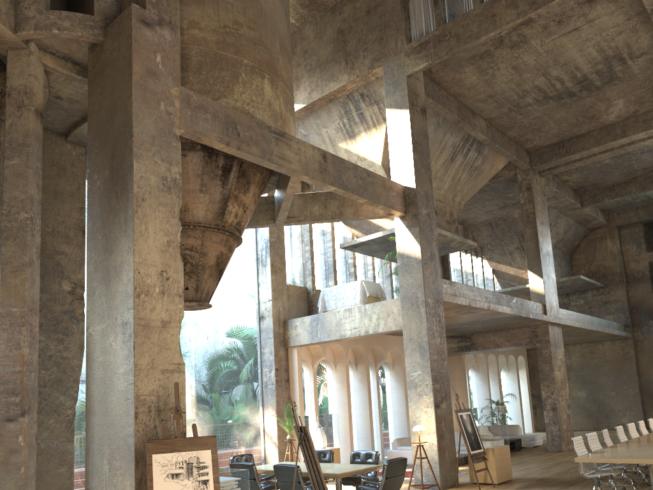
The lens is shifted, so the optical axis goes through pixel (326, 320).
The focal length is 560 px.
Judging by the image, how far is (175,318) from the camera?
20.6ft

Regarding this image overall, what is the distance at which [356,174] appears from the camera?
35.4 ft

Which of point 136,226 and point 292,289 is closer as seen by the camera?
point 136,226

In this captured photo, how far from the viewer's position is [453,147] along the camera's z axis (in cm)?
1589

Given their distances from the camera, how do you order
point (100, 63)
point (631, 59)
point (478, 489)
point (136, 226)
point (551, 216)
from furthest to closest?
1. point (551, 216)
2. point (631, 59)
3. point (478, 489)
4. point (100, 63)
5. point (136, 226)

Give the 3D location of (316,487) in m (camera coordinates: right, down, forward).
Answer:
(-0.13, 2.11, 7.12)

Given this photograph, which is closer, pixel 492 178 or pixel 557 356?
pixel 557 356

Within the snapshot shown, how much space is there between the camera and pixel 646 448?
9319 mm

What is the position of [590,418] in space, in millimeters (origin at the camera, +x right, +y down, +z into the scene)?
(11622, 4280, 24641)

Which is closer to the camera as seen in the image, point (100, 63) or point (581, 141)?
point (100, 63)

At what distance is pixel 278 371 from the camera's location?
14476 mm

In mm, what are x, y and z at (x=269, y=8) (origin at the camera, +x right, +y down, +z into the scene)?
(-992, -5425, 9742)

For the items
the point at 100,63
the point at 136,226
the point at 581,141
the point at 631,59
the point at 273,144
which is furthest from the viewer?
the point at 581,141

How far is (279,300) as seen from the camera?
14.8 metres

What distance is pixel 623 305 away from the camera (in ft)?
79.0

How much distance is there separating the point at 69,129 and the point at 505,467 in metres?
10.3

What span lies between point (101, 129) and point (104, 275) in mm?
1806

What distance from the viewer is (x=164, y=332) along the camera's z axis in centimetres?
616

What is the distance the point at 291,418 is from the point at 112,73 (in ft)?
29.9

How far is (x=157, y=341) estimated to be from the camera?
608cm

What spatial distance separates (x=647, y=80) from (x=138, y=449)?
14.9m

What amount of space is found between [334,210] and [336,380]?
583 centimetres

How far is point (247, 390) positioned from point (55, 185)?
4647 cm
